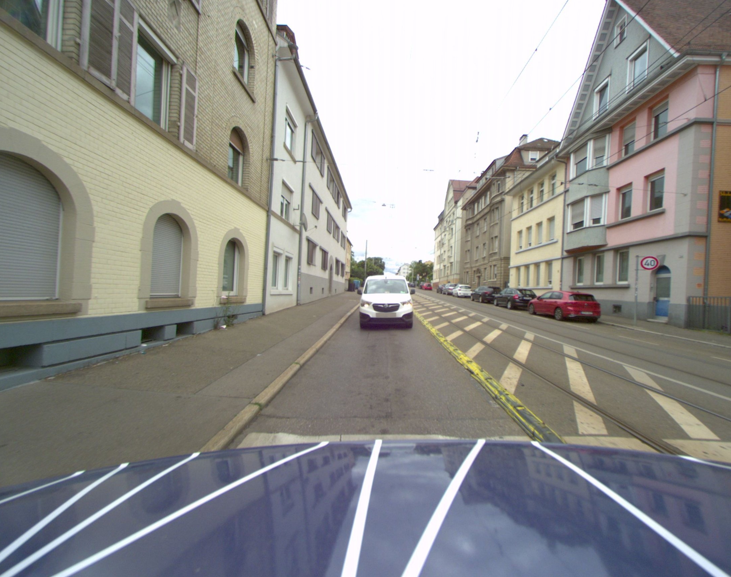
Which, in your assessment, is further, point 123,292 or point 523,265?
point 523,265

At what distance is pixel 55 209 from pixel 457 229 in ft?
172

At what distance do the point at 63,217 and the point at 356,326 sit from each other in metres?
8.30

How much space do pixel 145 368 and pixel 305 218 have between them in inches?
396

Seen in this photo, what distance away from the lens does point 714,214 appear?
1157 centimetres

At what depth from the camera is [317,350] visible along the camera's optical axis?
23.6 feet

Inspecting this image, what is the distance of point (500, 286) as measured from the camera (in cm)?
3222

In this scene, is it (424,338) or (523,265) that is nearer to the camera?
(424,338)

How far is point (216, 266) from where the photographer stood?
8062mm

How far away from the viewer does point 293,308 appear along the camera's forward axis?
585 inches

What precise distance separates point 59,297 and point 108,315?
2.46 feet

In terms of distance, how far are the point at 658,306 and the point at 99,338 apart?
753 inches

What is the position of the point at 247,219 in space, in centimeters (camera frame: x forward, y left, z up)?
(963, 363, 212)

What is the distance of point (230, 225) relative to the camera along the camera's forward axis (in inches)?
342

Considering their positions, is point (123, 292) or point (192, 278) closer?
point (123, 292)

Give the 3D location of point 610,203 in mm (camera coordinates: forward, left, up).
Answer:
(16057, -13483, 4661)

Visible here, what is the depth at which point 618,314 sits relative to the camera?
15.2 m

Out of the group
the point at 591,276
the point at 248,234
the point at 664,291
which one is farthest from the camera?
the point at 591,276

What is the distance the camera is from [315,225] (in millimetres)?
17889

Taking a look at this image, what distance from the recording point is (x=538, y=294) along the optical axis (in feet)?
76.4

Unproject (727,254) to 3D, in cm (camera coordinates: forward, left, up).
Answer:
(1151, -1453, 135)

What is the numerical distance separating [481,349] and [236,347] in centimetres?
638

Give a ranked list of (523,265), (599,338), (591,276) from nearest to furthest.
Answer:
(599,338)
(591,276)
(523,265)
